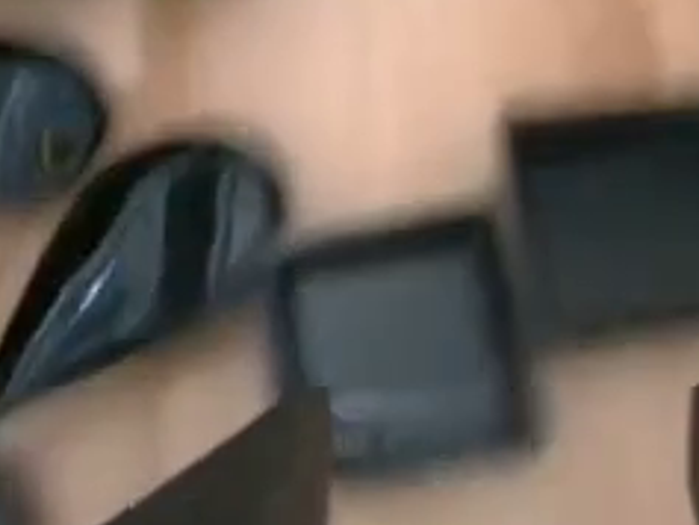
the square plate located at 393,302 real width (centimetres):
5.7
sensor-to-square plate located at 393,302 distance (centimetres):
23.4
